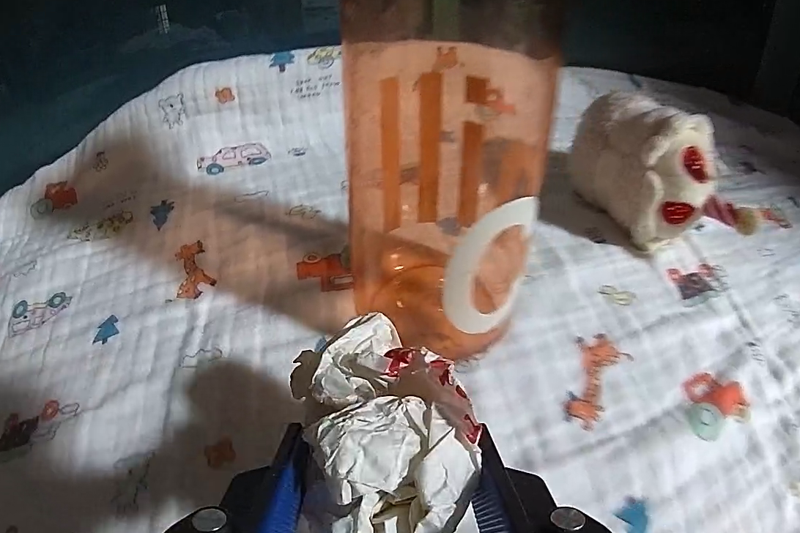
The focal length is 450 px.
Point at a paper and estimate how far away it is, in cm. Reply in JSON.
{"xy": [394, 430], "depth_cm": 9.6}
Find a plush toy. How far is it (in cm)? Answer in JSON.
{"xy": [642, 156], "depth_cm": 19.7}
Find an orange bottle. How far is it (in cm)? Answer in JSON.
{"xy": [472, 113], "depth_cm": 11.2}
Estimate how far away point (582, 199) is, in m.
0.27
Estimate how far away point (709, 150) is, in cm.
18.9
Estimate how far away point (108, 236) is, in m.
0.25
